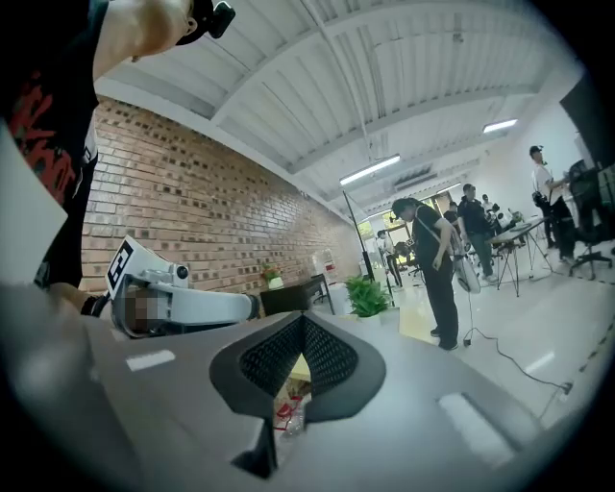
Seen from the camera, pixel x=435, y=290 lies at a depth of 1.00 meters.
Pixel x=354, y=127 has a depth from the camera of 1.85 meters.
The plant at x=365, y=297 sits 0.60 meters from the camera.
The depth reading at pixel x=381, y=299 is 0.59 meters.
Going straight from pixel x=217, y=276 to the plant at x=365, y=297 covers 0.88 meters.
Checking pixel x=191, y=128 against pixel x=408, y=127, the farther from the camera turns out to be pixel x=408, y=127.
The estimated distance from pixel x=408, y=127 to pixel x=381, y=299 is 3.05 meters.
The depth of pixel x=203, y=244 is 0.82 meters.
